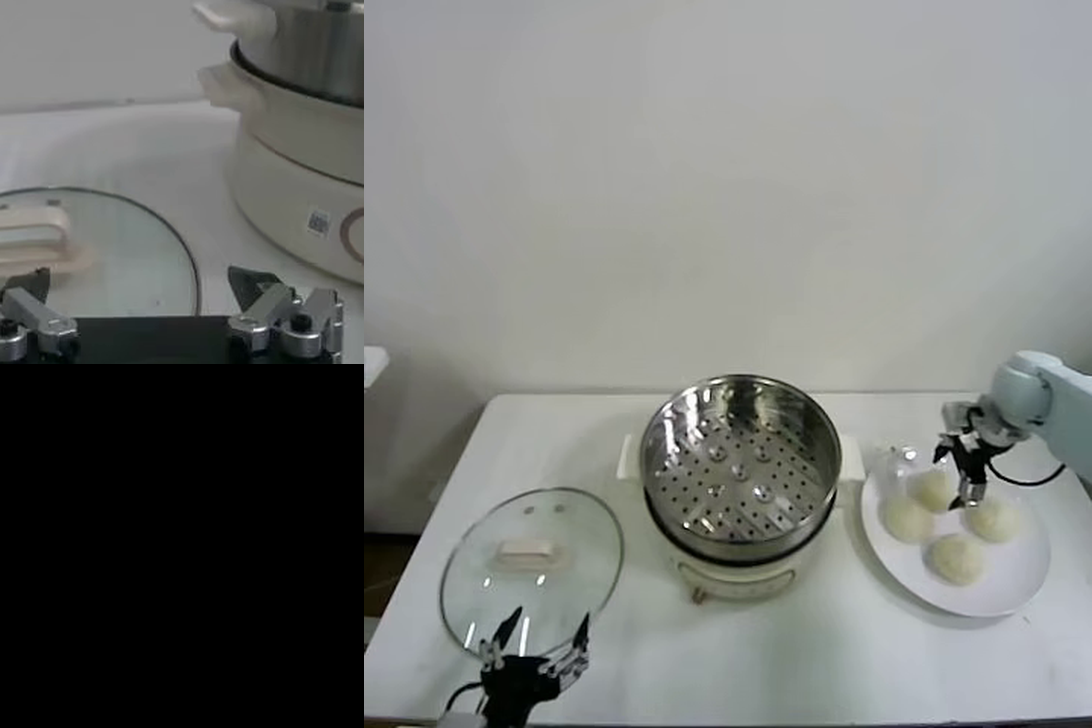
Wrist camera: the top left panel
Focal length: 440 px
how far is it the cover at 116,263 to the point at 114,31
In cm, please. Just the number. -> 39.3
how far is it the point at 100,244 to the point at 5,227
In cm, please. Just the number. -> 10.6
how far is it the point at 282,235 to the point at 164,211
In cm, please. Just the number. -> 12.1
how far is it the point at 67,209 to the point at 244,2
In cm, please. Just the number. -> 24.8
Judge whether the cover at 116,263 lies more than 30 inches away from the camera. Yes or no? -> no
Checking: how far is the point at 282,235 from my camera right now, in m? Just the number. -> 0.381
